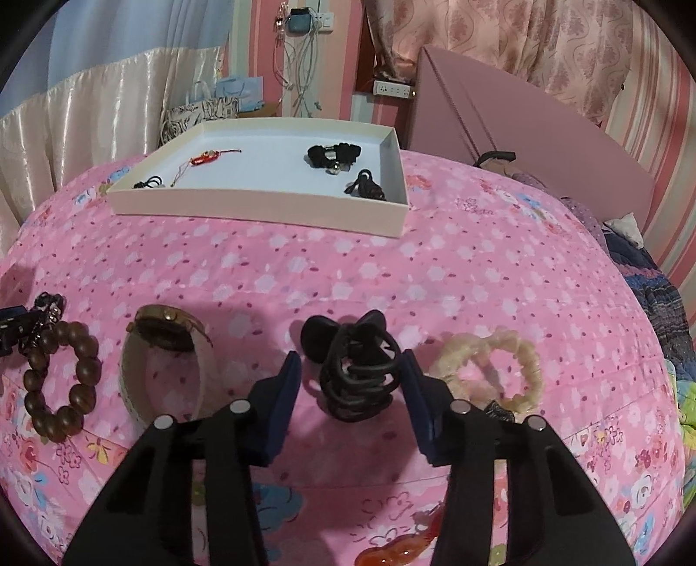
the white strap at <161, 362> distance from lens: 12.8 cm
the pink headboard at <522, 135> distance from lens: 84.7 cm
the white tray at <261, 209> distance from lens: 21.5 cm
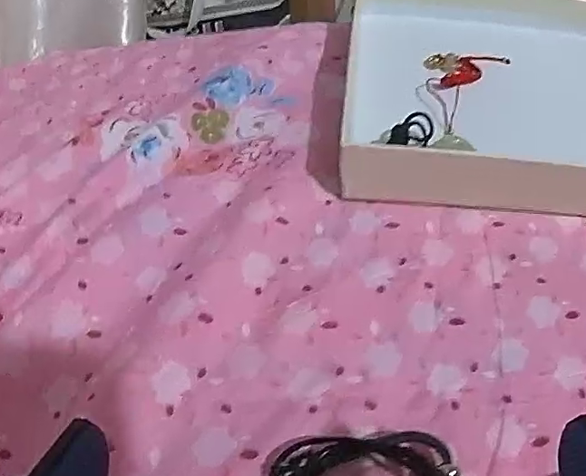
the spot at <384, 269> distance from lens: 24.6 cm
the spot at <205, 392> distance from lens: 20.4 cm
the spot at <565, 405> distance from lens: 18.9 cm
